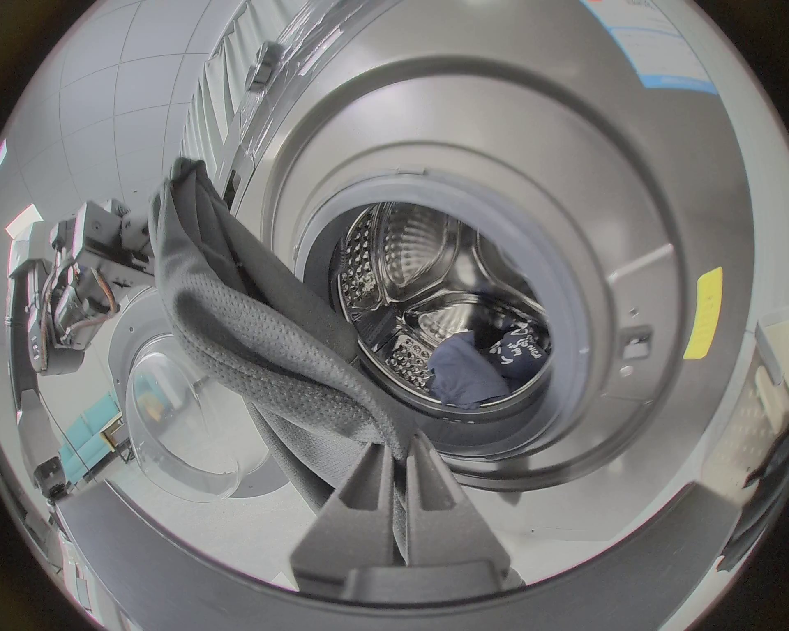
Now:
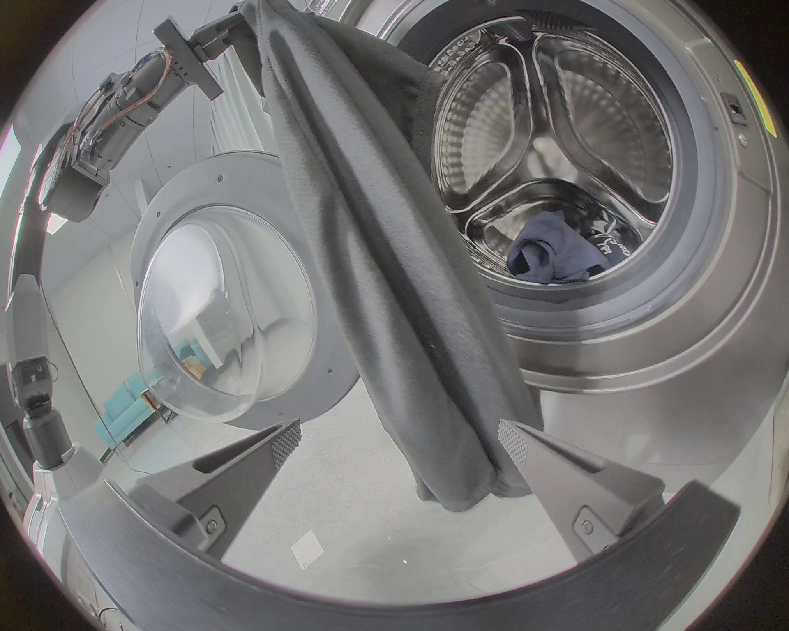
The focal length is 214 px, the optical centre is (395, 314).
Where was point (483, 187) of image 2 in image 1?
[418, 284]
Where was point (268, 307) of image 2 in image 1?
[235, 414]
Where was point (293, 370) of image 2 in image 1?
[258, 457]
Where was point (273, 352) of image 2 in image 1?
[241, 444]
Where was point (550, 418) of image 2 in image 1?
[455, 495]
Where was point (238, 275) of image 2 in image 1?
[208, 389]
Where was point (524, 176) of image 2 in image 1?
[453, 279]
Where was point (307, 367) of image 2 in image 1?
[269, 456]
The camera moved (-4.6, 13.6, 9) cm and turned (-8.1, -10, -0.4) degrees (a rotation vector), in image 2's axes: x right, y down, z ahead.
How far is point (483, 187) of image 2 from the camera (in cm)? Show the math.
Same point in image 1: (418, 284)
Lens distortion: too large to triangulate
Estimated depth ~ 40.4 cm
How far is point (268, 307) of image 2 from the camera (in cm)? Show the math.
Same point in image 1: (235, 414)
Lens distortion: too large to triangulate
Estimated depth ~ 27.3 cm
